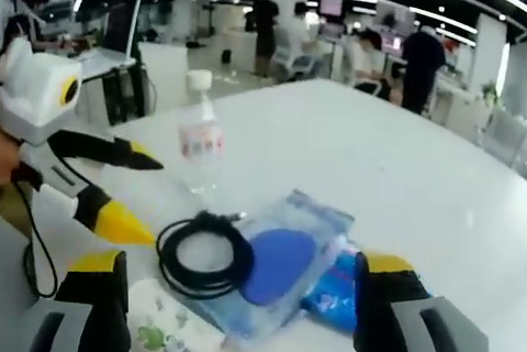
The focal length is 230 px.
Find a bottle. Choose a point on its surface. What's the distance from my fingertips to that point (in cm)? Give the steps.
Where the fingertips would meet: at (257, 248), depth ≈ 12.8 cm
Bottle: at (201, 129), depth ≈ 28.7 cm
Forward = object depth - fingertip depth = 28.7 - 12.8 = 15.9 cm
Right of the fingertips ≈ -5.7 cm
Down from the fingertips ≈ -8.5 cm
Distance = √(forward² + right² + down²) = √(15.9² + (-5.7)² + (-8.5)²) = 18.9 cm
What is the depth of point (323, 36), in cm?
308.3
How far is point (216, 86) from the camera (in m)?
3.57
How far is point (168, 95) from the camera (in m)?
1.96
